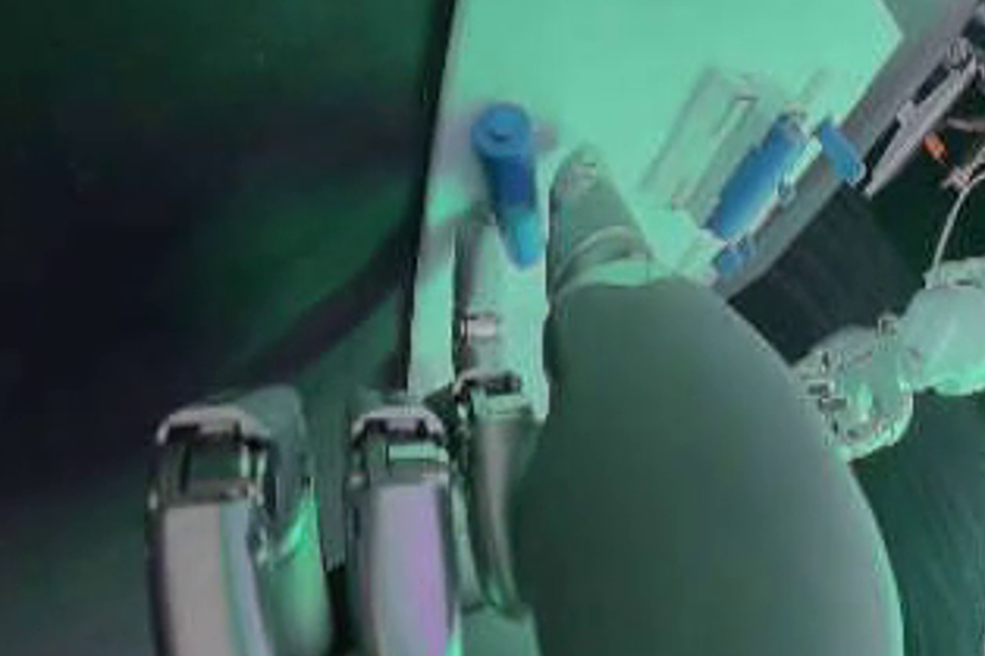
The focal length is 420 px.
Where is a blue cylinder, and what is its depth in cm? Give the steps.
Pixel: (751, 186)
Edge pixels: (719, 234), (798, 116)
Size in pixels = sqrt((798 - 719)^2 + (234 - 116)^2) = 142 px
Physical size ≈ 6.3 cm
Depth = focal length * physical size / size in pixels = 420 * 6.3 / 142 = 18.6 cm
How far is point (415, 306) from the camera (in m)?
0.144
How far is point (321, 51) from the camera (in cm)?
6.6
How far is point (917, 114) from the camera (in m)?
1.121
